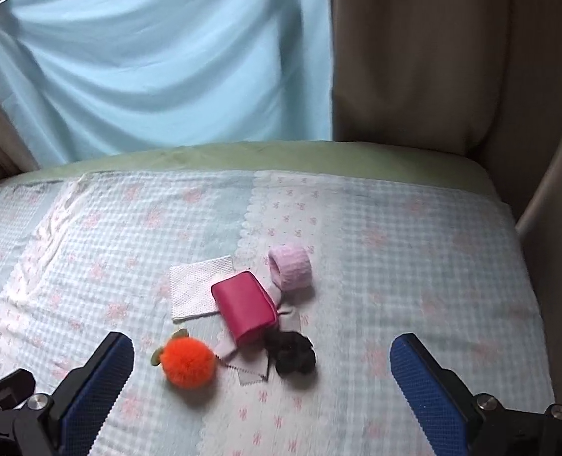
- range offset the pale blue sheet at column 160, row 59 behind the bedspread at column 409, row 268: 28.6 cm
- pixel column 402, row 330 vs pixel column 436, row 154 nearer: pixel column 402, row 330
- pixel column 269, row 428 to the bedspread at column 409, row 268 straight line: 31.9 cm
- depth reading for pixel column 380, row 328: 40.2 cm
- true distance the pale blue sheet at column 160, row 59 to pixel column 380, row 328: 87.3 cm
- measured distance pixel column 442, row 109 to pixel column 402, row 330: 46.1 cm
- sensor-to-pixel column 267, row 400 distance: 35.6 cm
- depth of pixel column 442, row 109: 54.8 cm
